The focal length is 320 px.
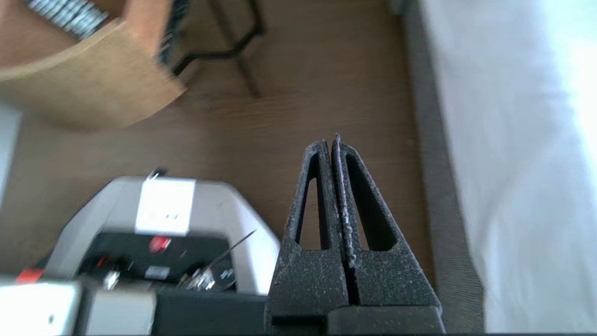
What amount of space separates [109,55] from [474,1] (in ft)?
1.55

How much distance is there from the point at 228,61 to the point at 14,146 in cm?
68.0

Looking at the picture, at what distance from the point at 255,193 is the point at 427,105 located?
0.48 m

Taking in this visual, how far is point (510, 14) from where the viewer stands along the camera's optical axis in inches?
14.24

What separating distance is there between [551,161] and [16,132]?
1.27m

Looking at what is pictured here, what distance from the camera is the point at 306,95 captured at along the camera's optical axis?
92.0 cm

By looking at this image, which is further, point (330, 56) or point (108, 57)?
point (330, 56)

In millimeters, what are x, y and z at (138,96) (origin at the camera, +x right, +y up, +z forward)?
(-218, 97, 436)

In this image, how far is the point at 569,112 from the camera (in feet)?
1.00

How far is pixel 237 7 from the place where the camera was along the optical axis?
100.9 cm

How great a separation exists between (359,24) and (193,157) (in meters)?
0.62

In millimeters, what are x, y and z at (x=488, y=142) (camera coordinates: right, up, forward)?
(256, 34, 423)

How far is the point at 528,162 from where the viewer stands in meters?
0.35

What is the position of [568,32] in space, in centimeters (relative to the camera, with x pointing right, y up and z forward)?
(27.2, 13.6, 31.2)

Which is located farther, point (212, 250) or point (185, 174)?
point (185, 174)

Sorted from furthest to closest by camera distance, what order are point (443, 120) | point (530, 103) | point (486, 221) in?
1. point (443, 120)
2. point (486, 221)
3. point (530, 103)

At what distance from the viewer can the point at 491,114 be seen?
41.2 centimetres

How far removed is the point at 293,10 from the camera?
0.98 meters

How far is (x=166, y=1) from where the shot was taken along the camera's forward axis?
1.467 ft

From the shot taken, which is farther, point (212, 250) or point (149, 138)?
point (149, 138)

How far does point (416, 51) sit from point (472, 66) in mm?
297

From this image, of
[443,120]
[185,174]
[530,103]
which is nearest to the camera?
[530,103]

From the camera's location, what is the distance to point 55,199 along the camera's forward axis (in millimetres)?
921
